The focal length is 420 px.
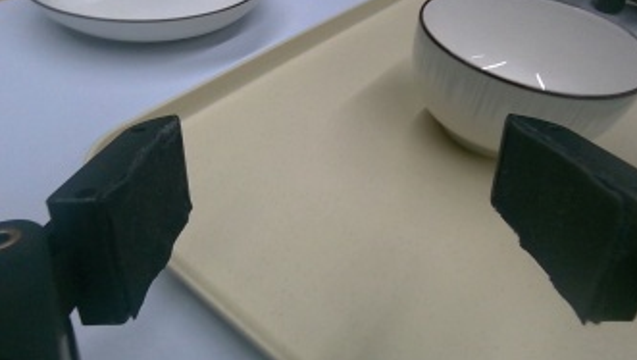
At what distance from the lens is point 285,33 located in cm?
32.9

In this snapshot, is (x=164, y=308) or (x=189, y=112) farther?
(x=189, y=112)

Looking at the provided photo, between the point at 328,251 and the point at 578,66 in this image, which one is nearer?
the point at 328,251

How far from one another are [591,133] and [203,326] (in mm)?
192

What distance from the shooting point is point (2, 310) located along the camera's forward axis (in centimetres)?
5.2

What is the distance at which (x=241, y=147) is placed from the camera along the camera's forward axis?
22.9cm

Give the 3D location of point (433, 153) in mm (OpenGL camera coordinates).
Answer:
(66, 16, -239)

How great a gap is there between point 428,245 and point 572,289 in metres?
0.110

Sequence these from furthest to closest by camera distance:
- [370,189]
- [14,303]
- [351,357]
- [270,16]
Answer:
[270,16]
[370,189]
[351,357]
[14,303]

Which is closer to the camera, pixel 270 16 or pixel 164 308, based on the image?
pixel 164 308

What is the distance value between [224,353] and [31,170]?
0.139 metres

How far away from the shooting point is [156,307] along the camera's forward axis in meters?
0.163

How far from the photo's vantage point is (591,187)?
7.6 centimetres

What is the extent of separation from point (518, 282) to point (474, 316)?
0.097 ft

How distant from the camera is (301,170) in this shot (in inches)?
8.68

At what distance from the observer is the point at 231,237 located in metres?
0.187

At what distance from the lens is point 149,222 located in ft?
0.263

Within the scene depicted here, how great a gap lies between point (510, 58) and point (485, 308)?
162 millimetres

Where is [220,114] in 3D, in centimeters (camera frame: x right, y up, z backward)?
(-5.8, 3.9, -24.7)

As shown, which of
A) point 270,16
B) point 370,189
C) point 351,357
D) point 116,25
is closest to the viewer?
point 351,357

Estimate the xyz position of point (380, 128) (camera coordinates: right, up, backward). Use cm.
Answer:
(3.7, 3.1, -25.1)

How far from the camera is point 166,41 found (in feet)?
0.999

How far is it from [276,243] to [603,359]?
13.5cm
